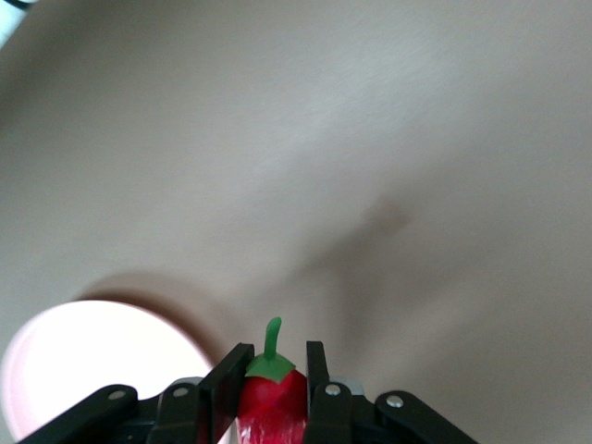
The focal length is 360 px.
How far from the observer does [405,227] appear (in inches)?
10.40

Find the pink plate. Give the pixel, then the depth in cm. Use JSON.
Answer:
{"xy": [93, 362], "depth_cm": 31.5}

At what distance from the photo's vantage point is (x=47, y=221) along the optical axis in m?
0.303

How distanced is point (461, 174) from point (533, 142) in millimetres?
50

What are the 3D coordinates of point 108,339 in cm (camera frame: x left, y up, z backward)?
(16.4, -9.8, -30.7)

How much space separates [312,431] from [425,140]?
0.701ft

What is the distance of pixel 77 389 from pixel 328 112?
0.327 m

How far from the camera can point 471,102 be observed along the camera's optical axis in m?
0.242

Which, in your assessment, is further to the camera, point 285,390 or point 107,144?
point 107,144

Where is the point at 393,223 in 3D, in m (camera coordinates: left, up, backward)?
(-0.070, 0.002, -0.265)

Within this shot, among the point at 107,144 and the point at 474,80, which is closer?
the point at 474,80

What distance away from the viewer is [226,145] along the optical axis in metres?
0.270

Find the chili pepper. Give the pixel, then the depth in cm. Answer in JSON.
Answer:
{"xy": [273, 393], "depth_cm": 13.4}

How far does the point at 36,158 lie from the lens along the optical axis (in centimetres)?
29.3

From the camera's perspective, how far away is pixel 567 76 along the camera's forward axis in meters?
0.231

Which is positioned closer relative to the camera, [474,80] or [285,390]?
[285,390]

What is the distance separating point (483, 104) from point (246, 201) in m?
0.180

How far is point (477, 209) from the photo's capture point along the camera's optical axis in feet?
0.836

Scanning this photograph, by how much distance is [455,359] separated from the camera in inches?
10.98
